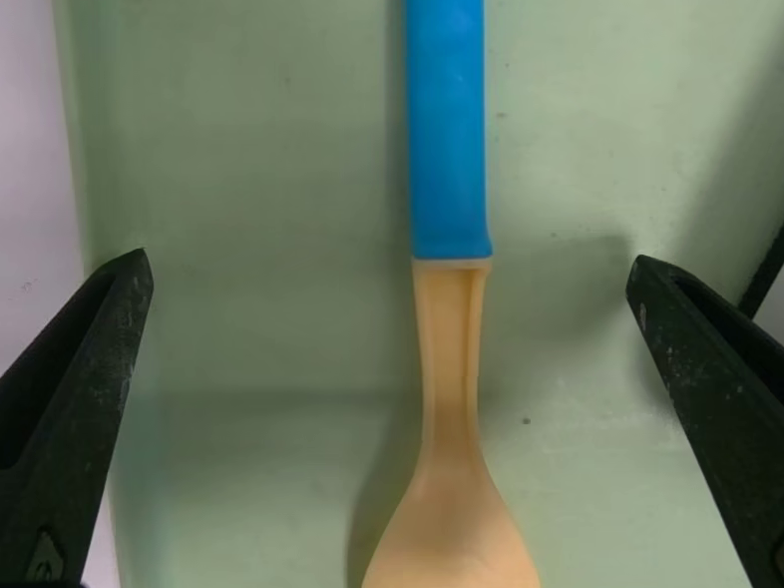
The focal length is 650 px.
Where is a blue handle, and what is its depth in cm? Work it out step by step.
Pixel: (452, 142)
Edge pixels: (407, 95), (482, 92)
Span in the image = sqrt((482 - 407)^2 + (95 - 92)^2) = 75 px
True span: about 1.4 cm
Depth = focal length * true span / span in the image = 650 * 1.4 / 75 = 12.1 cm
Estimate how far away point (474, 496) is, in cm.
13.7
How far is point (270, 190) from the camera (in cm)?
13.3
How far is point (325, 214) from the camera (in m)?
0.134
